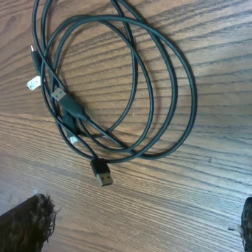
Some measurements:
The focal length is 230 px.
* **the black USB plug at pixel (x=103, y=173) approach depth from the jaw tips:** 12.5 centimetres
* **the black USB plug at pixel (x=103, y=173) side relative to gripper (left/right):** left
